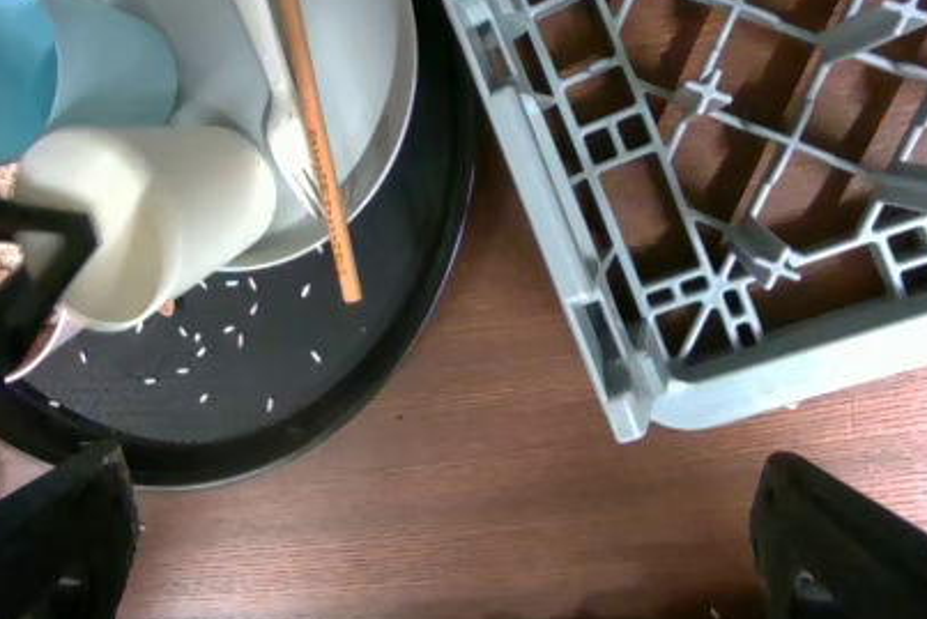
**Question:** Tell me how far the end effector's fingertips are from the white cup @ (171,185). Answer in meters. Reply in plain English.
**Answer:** Straight-line range from the fingertips to the white cup @ (171,185): 0.213 meters.

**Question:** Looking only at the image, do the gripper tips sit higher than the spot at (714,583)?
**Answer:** Yes.

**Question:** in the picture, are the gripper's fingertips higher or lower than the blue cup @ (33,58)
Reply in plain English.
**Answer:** The gripper's fingertips are lower in the picture.

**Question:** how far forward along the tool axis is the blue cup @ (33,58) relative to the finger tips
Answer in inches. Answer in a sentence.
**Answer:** Counting only the direction the gripper points, the blue cup @ (33,58) is ahead of the jaw tips by 8.6 inches.

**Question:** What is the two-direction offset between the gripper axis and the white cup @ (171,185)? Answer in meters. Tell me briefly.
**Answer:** Move the gripper 0.099 meters left and 0.035 meters down.

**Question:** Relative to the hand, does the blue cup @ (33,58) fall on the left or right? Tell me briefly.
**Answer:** Measured against the claw, the blue cup @ (33,58) lies left.

